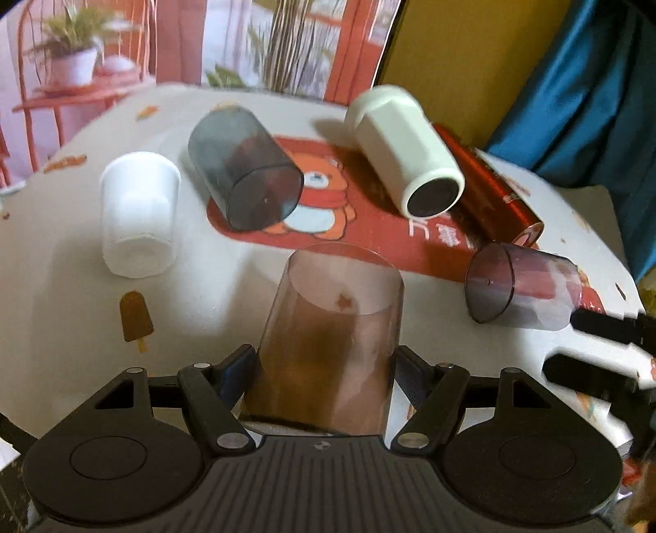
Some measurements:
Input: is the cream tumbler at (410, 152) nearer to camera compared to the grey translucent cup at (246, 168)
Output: No.
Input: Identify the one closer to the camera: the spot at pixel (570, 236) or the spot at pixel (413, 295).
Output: spot at pixel (413, 295)
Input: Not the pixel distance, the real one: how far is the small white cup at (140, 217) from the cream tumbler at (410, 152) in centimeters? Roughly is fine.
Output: 22
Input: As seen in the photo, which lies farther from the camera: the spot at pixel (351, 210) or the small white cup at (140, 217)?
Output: spot at pixel (351, 210)
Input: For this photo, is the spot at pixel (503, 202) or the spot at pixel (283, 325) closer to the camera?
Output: spot at pixel (283, 325)
